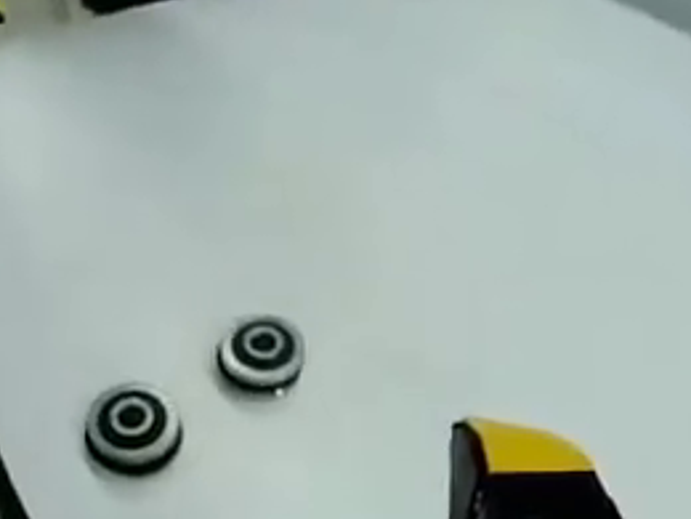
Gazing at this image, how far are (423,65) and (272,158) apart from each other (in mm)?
256

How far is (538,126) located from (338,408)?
36.8cm

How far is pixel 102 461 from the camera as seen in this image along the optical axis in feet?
0.752

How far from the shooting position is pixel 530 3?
85.1 cm

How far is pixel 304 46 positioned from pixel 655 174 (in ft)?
1.317

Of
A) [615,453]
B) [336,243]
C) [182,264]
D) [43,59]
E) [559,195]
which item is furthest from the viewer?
[43,59]

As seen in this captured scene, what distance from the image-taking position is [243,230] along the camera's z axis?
363 millimetres

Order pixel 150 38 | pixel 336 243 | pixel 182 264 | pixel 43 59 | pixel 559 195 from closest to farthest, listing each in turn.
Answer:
pixel 182 264
pixel 336 243
pixel 559 195
pixel 43 59
pixel 150 38

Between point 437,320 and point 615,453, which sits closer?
point 615,453

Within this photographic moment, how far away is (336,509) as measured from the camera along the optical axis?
0.243m

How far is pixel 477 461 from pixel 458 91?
1.644 ft

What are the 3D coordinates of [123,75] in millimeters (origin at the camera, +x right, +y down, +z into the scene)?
(-212, -176, 491)

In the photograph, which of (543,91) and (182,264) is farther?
(543,91)

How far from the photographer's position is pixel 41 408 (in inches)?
9.60

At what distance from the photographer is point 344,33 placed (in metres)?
0.634

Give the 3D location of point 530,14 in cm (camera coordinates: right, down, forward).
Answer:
(31.3, -35.8, 80.0)

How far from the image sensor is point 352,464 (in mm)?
261

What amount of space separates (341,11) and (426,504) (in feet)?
2.042

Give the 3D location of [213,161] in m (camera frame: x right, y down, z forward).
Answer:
(-0.099, -0.074, 0.411)

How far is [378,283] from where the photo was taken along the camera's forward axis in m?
0.348

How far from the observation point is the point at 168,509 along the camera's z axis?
0.226 m

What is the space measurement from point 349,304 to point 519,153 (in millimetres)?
245

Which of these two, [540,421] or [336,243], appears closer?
[540,421]
